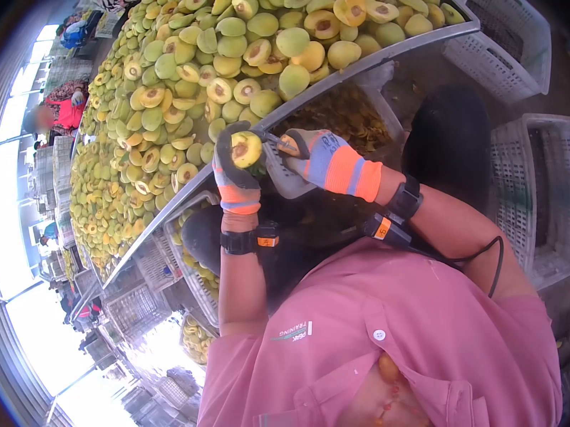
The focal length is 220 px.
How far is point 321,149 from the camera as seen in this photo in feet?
0.88

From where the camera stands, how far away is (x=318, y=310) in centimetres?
21.7

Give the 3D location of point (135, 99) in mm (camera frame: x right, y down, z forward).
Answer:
(-381, -294, 402)

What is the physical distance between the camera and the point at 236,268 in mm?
343

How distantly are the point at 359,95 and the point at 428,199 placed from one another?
0.46m

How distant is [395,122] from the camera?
431 millimetres

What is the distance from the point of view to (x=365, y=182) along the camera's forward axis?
26.1cm

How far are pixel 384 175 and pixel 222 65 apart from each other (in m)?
0.37

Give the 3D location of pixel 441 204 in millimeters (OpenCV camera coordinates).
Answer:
(203, -15, 234)

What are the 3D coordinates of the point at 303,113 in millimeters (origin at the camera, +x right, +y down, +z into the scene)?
(56, -320, 645)

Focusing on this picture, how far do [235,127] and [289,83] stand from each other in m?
0.11

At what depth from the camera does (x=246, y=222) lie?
335 millimetres

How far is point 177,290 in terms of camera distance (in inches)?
59.25

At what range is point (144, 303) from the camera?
1617 mm

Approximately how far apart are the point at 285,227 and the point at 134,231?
601mm

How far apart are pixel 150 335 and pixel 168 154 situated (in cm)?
278.4

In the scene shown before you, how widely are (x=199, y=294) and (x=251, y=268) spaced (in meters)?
0.69

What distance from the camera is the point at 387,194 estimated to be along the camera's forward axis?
9.96 inches
